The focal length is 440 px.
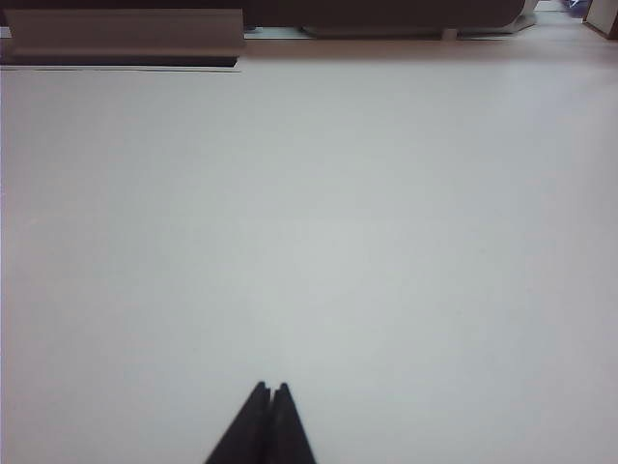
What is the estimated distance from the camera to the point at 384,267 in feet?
0.95

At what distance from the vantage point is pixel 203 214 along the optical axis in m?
0.34

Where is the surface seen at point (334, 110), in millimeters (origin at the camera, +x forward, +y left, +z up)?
(491, -22, 134)

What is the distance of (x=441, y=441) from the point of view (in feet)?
0.65

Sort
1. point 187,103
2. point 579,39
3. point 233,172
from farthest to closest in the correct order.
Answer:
point 579,39 > point 187,103 > point 233,172

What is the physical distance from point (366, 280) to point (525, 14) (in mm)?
633

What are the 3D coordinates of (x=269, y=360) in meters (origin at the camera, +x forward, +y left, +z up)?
(0.232, 0.024, -0.068)

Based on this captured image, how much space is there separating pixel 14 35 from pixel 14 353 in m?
0.65

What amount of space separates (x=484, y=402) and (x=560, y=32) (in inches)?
28.85

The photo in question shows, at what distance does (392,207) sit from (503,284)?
0.335 feet

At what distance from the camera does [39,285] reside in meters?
0.28

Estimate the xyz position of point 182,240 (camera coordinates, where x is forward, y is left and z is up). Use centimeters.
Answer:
(31.2, 9.4, -0.7)

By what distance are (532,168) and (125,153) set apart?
1.217ft

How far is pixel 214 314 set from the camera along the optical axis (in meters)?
0.26

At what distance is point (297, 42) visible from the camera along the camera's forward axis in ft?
2.28

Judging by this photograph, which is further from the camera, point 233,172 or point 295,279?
point 233,172

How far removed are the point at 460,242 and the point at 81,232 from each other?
27.1 cm

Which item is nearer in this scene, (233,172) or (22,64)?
(233,172)

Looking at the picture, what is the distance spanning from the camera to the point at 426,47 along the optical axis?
667mm

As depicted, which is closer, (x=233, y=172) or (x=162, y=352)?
(x=162, y=352)

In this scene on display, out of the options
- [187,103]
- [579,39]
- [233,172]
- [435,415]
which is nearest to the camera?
[435,415]

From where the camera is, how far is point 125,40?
67.7cm

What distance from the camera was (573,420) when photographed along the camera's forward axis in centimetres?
20.6
